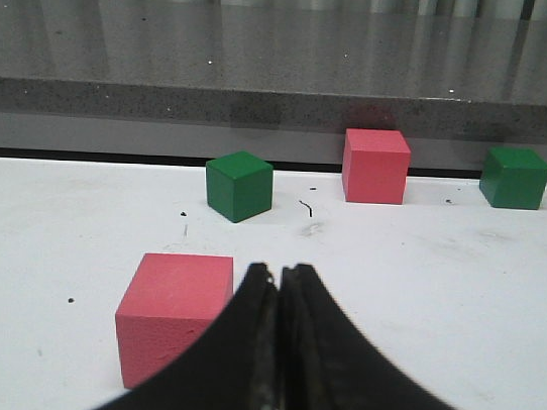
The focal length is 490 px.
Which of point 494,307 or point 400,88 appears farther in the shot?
point 400,88

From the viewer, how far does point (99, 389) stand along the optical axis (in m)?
0.305

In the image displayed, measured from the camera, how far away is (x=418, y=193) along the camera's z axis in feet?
1.775

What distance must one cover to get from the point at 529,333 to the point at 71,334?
320 mm

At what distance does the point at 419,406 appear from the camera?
66 millimetres

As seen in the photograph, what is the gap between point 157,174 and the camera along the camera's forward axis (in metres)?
0.557

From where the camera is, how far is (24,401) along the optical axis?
297mm

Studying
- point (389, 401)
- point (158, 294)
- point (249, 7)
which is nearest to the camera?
point (389, 401)

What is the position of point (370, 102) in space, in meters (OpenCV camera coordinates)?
(0.106, -0.112, 0.535)

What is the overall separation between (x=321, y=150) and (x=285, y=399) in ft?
1.576

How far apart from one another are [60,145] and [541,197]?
53.3 centimetres

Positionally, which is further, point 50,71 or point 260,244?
point 50,71

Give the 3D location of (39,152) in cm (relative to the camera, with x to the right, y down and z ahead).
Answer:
(-27.3, -6.1, 58.8)

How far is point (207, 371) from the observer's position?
73 millimetres

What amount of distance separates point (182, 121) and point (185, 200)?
104 mm

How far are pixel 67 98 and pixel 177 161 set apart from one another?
0.444 feet

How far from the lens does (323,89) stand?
548 millimetres

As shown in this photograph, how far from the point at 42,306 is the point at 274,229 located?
0.657 ft

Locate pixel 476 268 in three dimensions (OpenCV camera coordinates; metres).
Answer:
(0.174, 0.054, 0.424)

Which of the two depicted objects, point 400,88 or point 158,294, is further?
point 400,88

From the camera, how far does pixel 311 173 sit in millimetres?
574

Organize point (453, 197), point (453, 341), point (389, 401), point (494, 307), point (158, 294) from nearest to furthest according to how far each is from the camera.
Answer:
point (389, 401) → point (158, 294) → point (453, 341) → point (494, 307) → point (453, 197)

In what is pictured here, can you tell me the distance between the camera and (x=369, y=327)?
14.07 inches
